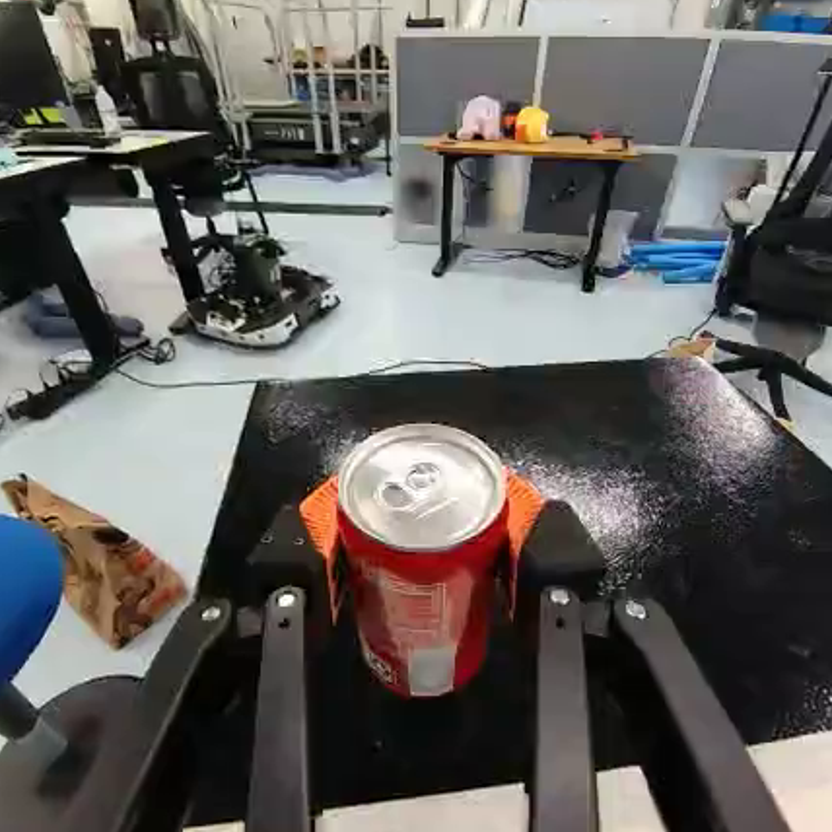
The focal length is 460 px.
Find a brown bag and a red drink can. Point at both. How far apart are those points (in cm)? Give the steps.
Brown bag: pixel (100, 564), depth ≈ 92.0 cm
Red drink can: pixel (422, 593), depth ≈ 14.8 cm
Offset in the image plane ≈ 68.3 cm
Depth offset = 92.0 − 14.8 = 77.2 cm
Distance = √(offset in the image plane² + depth offset²) = √(68.3² + 77.2²) = 103.1 cm
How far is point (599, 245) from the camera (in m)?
2.599
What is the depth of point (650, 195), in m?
2.772
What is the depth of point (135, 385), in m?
1.853
